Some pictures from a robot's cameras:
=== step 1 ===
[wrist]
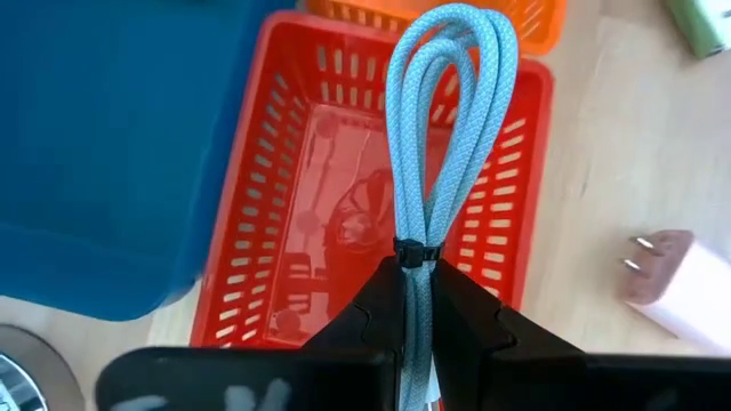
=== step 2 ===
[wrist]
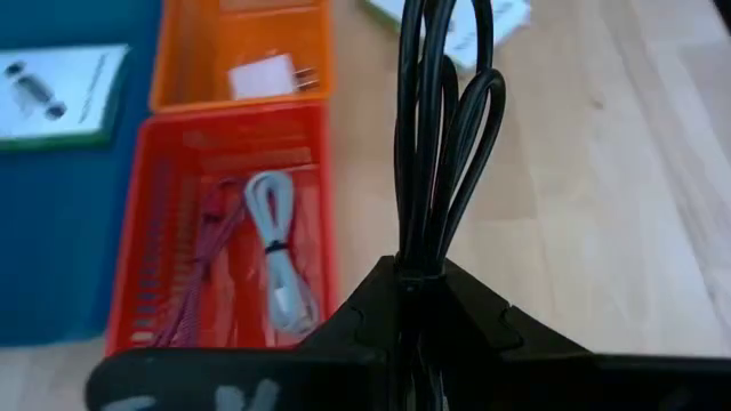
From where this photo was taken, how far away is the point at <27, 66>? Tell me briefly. 28.6 cm or so.
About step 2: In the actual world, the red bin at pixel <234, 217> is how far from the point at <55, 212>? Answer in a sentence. I get 13.5 cm.
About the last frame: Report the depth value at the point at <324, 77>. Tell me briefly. Estimated at 22.8 cm.
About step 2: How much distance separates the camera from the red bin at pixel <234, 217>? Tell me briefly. Roughly 23.9 cm from the viewpoint.
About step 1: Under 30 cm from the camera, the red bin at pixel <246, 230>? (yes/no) yes
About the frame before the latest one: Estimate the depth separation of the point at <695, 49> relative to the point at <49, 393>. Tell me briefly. by 3.0 cm
